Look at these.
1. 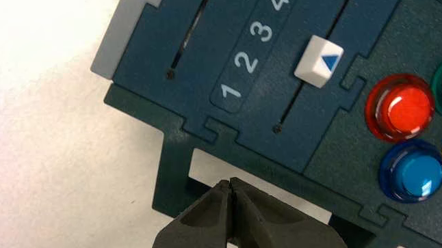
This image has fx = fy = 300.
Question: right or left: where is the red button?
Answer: right

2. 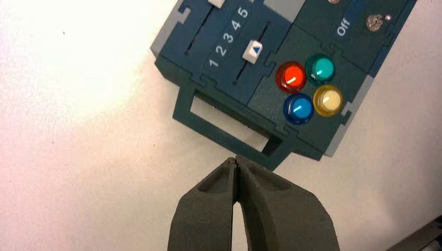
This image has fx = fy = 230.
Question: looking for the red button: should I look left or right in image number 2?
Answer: right

